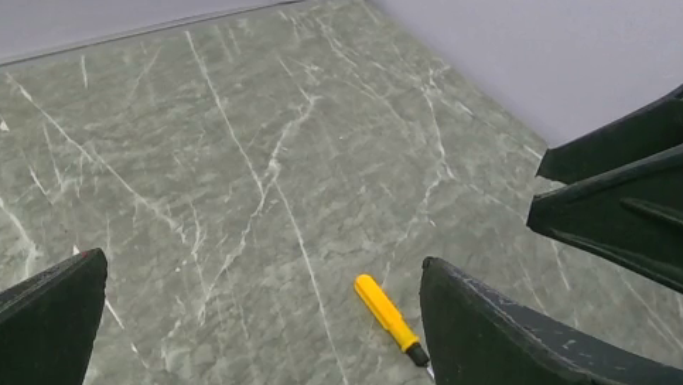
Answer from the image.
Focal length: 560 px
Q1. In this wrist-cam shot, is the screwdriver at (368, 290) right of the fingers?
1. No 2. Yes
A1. 2

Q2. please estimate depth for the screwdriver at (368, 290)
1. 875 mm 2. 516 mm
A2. 2

